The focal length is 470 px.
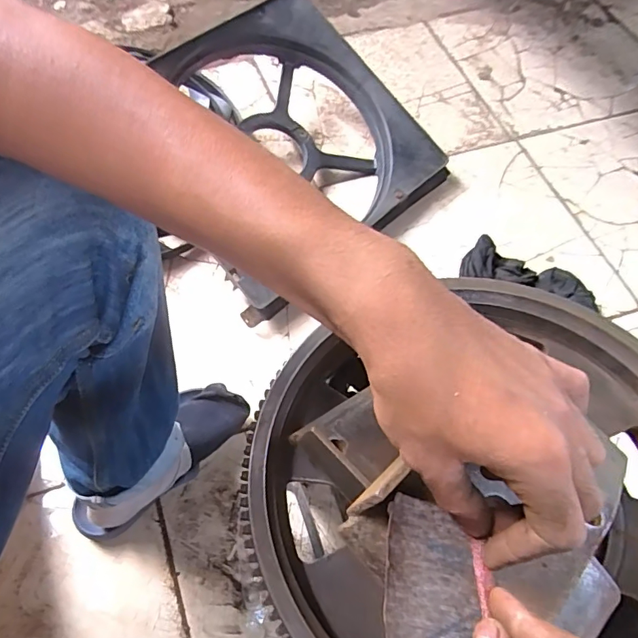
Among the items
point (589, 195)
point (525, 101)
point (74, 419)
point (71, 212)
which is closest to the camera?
point (71, 212)

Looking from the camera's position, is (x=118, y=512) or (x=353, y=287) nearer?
(x=353, y=287)

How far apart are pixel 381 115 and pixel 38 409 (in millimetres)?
829

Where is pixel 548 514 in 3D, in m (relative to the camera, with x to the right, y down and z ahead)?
(0.091, 0.081, 0.196)

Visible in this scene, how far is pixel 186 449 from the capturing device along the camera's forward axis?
0.557 meters

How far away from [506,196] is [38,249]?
871 millimetres

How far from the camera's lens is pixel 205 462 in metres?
0.627

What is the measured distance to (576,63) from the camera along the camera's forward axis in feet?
3.833

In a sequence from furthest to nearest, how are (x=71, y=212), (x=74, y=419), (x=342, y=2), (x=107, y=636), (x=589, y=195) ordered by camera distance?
(x=342, y=2) > (x=589, y=195) > (x=107, y=636) > (x=74, y=419) > (x=71, y=212)

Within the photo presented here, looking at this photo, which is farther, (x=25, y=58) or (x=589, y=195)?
(x=589, y=195)

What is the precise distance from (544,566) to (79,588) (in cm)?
54.5

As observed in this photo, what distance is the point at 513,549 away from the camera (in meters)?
0.212

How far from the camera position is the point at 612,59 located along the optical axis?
45.87 inches

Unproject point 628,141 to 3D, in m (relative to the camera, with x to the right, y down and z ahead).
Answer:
(0.579, -0.324, 1.047)

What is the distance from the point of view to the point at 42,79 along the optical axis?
0.198 m

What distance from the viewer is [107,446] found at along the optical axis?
0.403 m

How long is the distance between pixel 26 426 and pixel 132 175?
186 mm

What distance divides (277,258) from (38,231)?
0.134 metres

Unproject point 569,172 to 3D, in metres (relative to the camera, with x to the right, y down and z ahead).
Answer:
(0.454, -0.259, 0.994)

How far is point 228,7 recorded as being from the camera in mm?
1252

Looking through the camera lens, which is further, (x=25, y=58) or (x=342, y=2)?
(x=342, y=2)

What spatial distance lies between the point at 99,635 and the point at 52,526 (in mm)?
152

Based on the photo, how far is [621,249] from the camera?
2.963 ft
